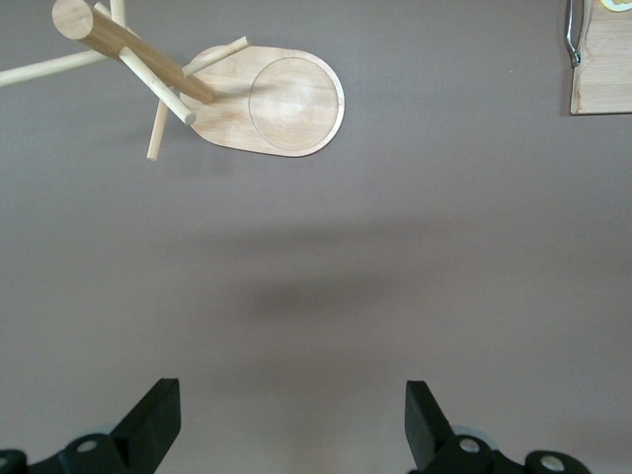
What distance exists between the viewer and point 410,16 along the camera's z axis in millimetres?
483

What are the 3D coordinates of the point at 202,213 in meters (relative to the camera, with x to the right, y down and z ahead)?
(-0.162, -0.038, 0.534)

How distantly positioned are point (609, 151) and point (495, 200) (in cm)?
16.9

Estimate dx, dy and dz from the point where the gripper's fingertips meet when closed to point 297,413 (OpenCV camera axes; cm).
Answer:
(-2.3, 21.1, 44.0)

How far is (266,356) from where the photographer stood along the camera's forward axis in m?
0.582

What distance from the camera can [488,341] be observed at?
0.579 metres

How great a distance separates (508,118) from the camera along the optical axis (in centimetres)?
51.2

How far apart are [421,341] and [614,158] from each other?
37.3 cm

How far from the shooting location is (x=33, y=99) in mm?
497

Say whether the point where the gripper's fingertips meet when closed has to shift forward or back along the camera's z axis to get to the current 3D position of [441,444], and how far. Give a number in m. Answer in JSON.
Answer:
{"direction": "back", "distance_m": 0.053}

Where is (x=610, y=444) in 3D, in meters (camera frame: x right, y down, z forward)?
(0.473, 0.330, 0.618)

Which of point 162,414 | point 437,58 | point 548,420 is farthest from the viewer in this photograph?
point 548,420

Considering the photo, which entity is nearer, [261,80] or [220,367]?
[261,80]

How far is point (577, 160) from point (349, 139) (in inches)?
12.51

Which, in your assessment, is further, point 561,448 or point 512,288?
point 561,448

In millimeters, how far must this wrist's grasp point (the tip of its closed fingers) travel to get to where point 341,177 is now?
394

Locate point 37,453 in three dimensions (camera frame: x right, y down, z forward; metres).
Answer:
(-0.455, 0.343, 0.614)

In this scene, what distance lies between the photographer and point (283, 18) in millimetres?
481

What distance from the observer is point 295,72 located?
19.47 inches

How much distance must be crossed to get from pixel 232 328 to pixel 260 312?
49 mm

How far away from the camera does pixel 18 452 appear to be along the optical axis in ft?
0.331

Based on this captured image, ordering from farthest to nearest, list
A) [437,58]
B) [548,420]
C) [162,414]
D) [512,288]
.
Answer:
[548,420], [512,288], [437,58], [162,414]

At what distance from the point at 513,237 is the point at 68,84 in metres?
0.638

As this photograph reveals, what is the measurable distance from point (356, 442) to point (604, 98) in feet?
2.020

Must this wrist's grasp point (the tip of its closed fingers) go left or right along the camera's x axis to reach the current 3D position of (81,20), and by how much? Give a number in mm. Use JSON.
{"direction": "left", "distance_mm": 139}

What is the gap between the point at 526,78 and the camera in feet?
1.644

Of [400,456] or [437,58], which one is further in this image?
[400,456]
